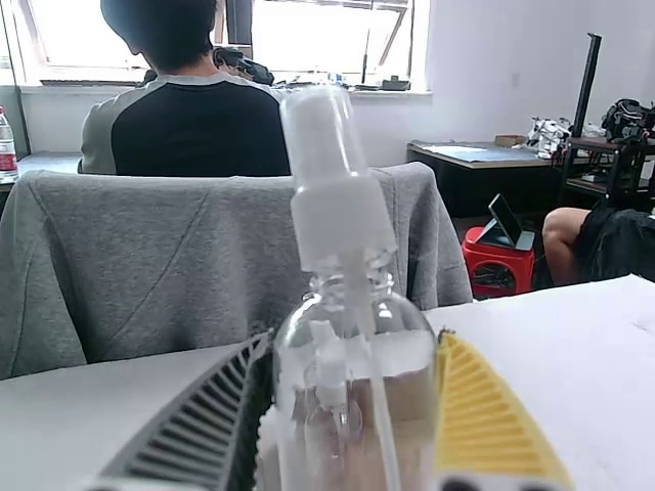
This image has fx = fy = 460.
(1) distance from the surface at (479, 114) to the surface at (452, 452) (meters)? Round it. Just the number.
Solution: 2.5
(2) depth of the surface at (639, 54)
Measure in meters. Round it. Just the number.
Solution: 2.4
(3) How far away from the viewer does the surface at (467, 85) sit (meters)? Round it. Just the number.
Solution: 2.3
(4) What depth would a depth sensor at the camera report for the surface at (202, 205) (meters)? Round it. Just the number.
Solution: 0.5
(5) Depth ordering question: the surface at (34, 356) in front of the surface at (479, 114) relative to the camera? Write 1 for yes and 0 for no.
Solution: 1
